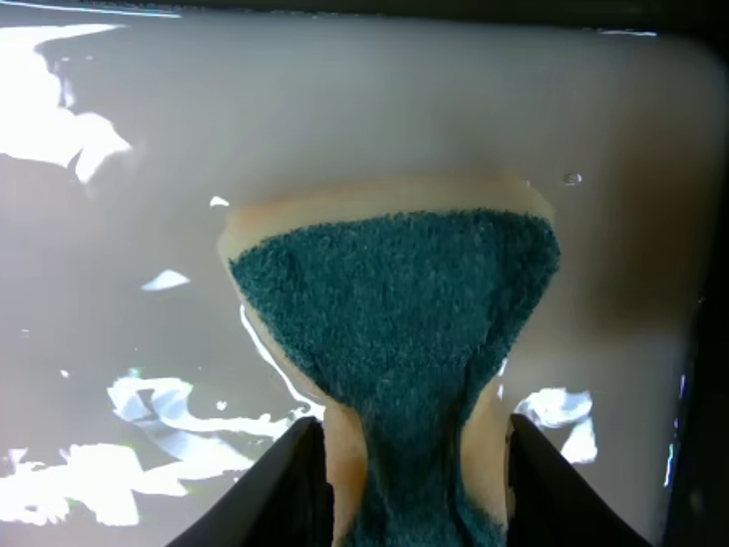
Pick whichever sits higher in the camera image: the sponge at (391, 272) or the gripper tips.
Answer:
the sponge at (391, 272)
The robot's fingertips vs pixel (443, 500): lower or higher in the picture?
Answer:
higher
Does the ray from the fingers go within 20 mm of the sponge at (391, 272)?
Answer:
no
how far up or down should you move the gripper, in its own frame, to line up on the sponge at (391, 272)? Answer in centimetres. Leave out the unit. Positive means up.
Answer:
3.3
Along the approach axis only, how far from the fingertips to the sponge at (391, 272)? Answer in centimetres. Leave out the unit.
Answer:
0.5
